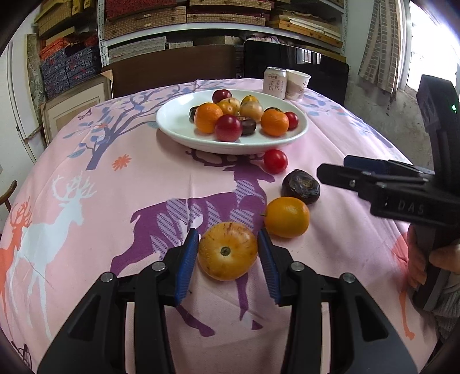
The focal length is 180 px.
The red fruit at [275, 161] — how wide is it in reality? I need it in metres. 0.032 m.
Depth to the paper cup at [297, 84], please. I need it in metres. 0.391 m.
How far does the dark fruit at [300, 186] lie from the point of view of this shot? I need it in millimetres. 170 mm.
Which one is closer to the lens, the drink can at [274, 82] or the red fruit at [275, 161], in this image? The red fruit.
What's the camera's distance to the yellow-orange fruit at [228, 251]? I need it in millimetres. 109 mm.
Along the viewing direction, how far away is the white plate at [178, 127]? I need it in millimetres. 276 mm.
